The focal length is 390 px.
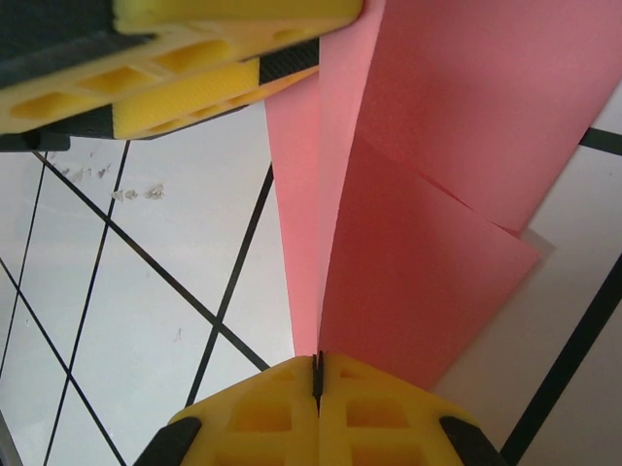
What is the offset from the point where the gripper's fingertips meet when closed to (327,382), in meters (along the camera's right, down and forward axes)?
(0.001, -0.006, -0.017)

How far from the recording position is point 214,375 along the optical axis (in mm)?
149

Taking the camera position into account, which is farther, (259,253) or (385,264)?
(259,253)

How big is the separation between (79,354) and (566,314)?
23.8cm

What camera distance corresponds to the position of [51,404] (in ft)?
0.786

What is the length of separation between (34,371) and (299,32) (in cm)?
29.6

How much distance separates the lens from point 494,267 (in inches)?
3.46

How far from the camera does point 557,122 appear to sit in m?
0.082

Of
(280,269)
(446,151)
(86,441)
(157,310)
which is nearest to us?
(446,151)

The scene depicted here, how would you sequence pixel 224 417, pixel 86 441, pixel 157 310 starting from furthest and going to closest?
pixel 86 441
pixel 157 310
pixel 224 417

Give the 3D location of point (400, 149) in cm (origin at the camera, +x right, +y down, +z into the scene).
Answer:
(2.2, -2.2, 9.5)

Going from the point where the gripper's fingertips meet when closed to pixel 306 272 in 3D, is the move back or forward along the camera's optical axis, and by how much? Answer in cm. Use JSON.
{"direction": "forward", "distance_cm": 2.9}

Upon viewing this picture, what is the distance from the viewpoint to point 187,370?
15.9cm

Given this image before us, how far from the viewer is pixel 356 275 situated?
0.099 meters

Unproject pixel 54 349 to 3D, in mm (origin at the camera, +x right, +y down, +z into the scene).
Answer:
(-162, 71, 240)

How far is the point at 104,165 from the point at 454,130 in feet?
0.616

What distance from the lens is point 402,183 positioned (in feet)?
0.312

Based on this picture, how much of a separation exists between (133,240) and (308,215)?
11.0cm

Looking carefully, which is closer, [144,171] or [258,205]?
[258,205]

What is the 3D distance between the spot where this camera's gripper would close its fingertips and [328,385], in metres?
0.020

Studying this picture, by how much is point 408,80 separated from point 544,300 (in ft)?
0.197

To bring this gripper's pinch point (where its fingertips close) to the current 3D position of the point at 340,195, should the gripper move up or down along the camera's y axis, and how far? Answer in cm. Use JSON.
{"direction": "up", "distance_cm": 4.5}

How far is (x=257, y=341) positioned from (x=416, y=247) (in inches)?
2.77

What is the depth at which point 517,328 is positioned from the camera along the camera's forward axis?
0.289 feet

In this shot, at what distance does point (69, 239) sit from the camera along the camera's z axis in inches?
9.07

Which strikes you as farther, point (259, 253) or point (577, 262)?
point (259, 253)

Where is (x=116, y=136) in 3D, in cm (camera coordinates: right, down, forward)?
(-5.0, -2.6, 9.8)
